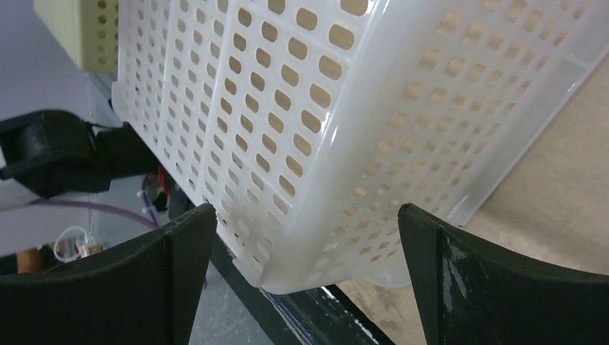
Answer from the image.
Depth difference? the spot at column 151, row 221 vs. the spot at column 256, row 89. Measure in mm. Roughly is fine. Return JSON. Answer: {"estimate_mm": 373}
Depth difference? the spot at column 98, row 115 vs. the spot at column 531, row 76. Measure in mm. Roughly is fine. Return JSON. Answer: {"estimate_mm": 456}
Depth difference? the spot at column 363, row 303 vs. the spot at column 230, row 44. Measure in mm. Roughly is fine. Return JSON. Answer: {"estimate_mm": 116}
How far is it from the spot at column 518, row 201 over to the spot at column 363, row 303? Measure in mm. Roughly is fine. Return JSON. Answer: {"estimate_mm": 136}
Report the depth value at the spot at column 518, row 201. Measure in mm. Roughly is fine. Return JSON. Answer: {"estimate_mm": 158}
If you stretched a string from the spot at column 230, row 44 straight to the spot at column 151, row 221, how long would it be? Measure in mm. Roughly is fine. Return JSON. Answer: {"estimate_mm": 448}
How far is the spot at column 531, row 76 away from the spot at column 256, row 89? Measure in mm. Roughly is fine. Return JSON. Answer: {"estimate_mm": 113}
